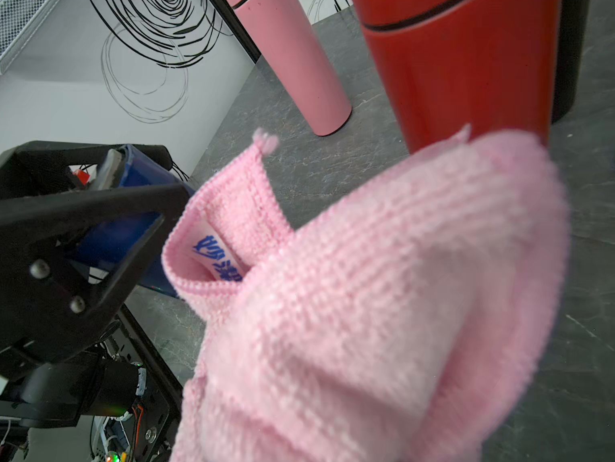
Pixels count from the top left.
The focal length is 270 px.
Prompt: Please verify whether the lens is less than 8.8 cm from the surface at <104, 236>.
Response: nope

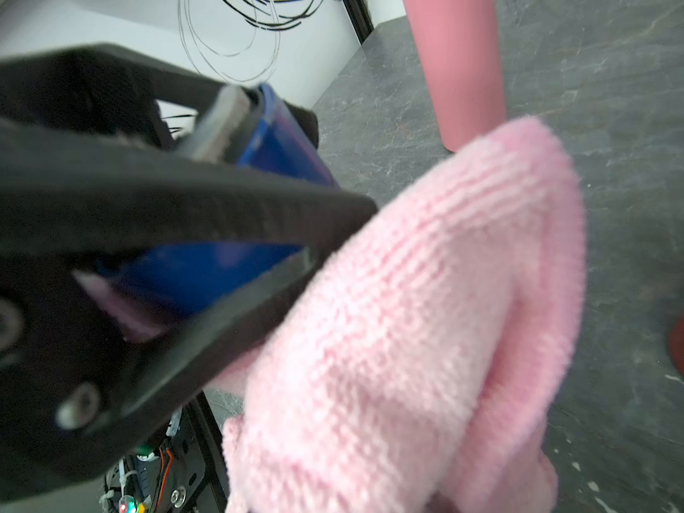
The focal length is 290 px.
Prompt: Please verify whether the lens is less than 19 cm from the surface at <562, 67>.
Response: nope

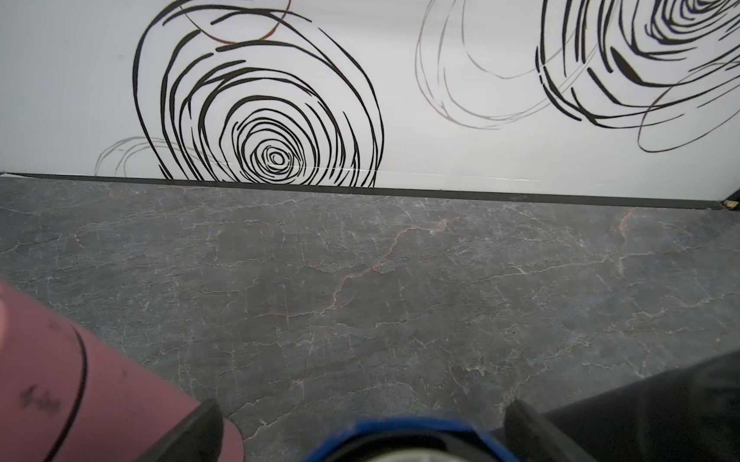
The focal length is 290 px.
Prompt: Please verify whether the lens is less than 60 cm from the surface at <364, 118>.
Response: yep

